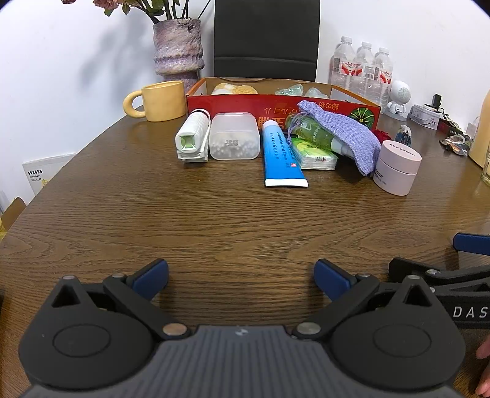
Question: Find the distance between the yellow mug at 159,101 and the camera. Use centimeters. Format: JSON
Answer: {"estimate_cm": 40.7}

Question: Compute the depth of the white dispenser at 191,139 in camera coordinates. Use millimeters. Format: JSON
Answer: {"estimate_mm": 231}

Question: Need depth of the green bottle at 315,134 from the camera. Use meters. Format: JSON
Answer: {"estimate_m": 0.274}

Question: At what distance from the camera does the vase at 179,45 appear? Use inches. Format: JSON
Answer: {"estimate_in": 16.9}

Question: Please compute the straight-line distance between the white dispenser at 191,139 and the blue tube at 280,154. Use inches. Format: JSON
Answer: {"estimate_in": 4.1}

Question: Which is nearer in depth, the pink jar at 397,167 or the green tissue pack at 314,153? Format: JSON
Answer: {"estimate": "pink jar"}

